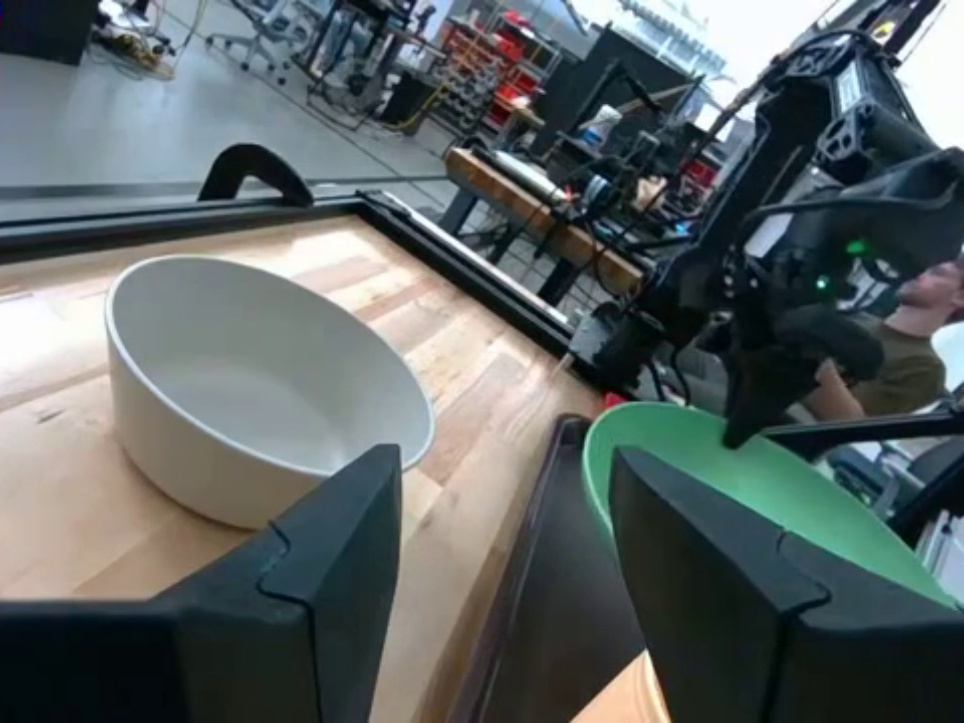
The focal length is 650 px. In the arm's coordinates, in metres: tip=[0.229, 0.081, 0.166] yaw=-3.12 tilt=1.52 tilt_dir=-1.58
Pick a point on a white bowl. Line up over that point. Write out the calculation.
White bowl: pixel (262, 388)
Going straight down, the gripper lands: below the picture
Error right in the picture: about -0.059 m
Error up in the picture: about 0.264 m
Picture right, in the arm's axes = (cos(yaw), sin(yaw)) = (cos(-3.12), sin(-3.12)) = (-1.000, -0.022)
Picture up, in the arm's axes = (-sin(yaw), cos(yaw)) = (0.022, -1.000)
Move = error right * picture right + error up * picture up = -0.059 * (-1.000, -0.022) + 0.264 * (0.022, -1.000) = (0.065, -0.263) m
New position = tip + move = (0.229, 0.081) + (0.065, -0.263) = (0.294, -0.182) m
Length of the move = sqrt(0.065^2 + (-0.263)^2) = 0.271 m
Lined up before moving (within 0.02 m)? 0.271 >= 0.02, so no
